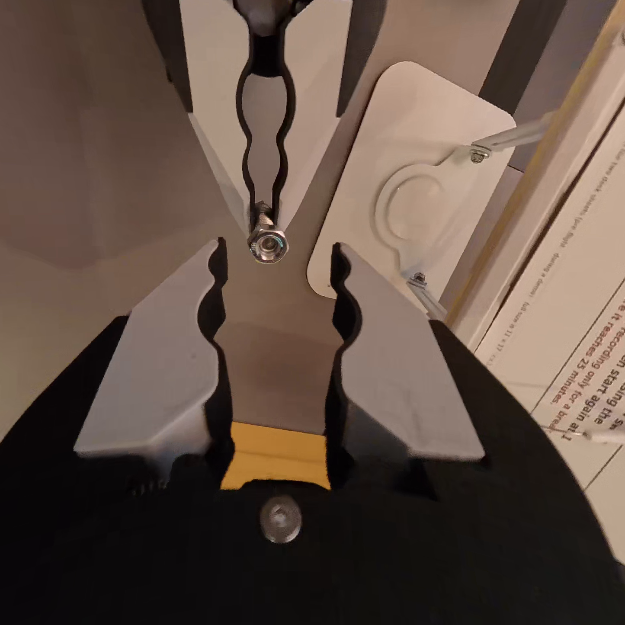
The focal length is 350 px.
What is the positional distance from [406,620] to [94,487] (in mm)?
48

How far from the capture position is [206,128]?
13.8cm

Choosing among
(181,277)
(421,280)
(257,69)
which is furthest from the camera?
(421,280)

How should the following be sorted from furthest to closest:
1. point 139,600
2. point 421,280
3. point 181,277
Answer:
point 421,280, point 181,277, point 139,600

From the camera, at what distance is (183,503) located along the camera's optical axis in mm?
52

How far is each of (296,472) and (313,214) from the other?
258 millimetres

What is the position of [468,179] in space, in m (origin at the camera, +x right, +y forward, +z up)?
(0.156, 0.360, 0.138)

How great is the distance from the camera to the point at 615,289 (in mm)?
191

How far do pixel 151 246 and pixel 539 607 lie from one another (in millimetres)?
314

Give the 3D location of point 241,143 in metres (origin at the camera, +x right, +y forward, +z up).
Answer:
(-0.032, 0.143, 0.074)

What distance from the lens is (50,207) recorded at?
0.839ft

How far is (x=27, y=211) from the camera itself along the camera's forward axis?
0.826ft

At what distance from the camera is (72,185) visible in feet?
0.83

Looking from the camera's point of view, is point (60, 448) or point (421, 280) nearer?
point (60, 448)

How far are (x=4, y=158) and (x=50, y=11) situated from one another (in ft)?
0.36

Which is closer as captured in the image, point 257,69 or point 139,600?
point 139,600

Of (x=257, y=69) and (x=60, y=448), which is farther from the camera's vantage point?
(x=257, y=69)

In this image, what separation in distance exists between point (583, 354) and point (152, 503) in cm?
22.2

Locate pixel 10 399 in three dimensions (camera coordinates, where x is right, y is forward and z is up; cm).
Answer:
(-28.8, 31.3, -8.1)

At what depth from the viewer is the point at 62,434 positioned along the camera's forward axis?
6.2 cm

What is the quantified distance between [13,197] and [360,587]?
335 mm

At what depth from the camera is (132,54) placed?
230 mm

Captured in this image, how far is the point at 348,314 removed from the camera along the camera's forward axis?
104mm
